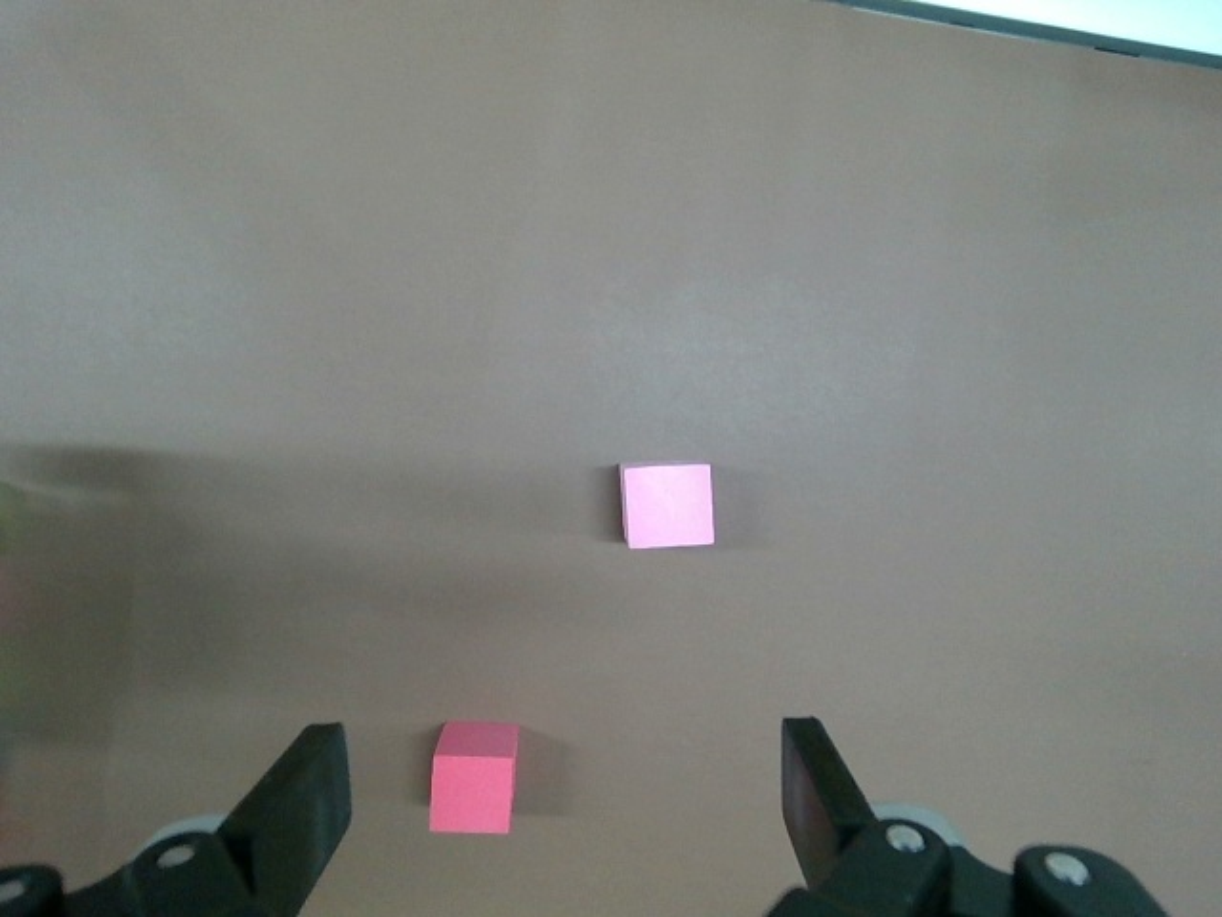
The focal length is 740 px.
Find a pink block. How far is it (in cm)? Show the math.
Pixel: (478, 753)
Endpoints: (471, 832), (477, 723)
Apparent size = sqrt((477 - 471)**2 + (832 - 723)**2) = 109 px
Physical size ~ 7.9 cm
Depth = focal length * physical size / apparent size = 740 * 7.9 / 109 = 53.6 cm
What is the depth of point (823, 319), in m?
0.59
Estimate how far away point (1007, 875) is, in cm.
10.4
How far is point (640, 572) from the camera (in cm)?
59.9
